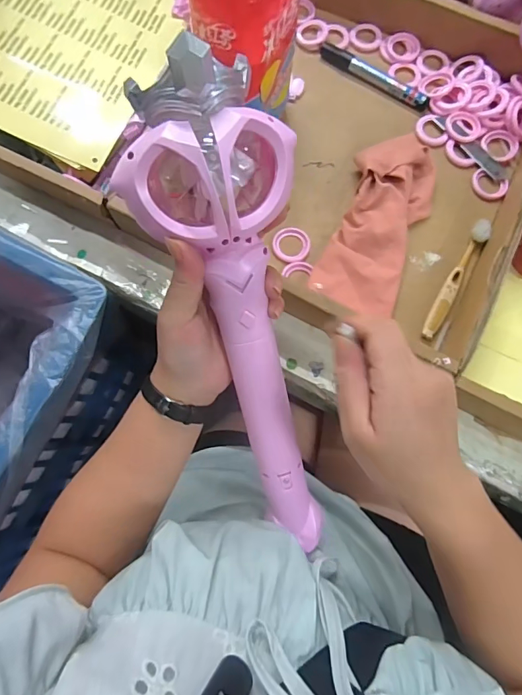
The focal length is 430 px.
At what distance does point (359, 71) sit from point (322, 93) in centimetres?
4.8

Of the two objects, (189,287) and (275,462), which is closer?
(189,287)

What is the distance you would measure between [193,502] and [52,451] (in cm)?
20.8

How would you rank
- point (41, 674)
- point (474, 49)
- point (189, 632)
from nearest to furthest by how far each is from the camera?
point (41, 674), point (189, 632), point (474, 49)

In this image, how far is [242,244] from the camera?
266 millimetres

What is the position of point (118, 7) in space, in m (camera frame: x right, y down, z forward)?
(-0.151, -0.361, 0.446)

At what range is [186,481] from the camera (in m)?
0.466

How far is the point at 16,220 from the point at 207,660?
0.431 m

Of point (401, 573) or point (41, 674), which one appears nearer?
point (41, 674)

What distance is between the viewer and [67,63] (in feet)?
1.379

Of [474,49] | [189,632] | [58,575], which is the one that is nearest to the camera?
[189,632]

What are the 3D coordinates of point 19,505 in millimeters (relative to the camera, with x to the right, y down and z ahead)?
(-288, 187, 514)

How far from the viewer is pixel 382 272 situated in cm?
42.3

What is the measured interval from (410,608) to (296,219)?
1.245 feet

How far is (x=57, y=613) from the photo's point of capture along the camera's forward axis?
0.203 m

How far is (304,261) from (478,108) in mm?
261

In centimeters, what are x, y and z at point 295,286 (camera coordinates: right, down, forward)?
(3.3, -5.9, 41.7)

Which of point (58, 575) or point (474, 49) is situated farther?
point (474, 49)

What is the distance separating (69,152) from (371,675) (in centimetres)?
47.0

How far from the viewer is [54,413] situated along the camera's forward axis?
402 millimetres

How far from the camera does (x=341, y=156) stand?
0.464 meters

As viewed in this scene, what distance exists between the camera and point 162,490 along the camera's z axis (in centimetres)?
34.6

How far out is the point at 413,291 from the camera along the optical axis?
431 millimetres
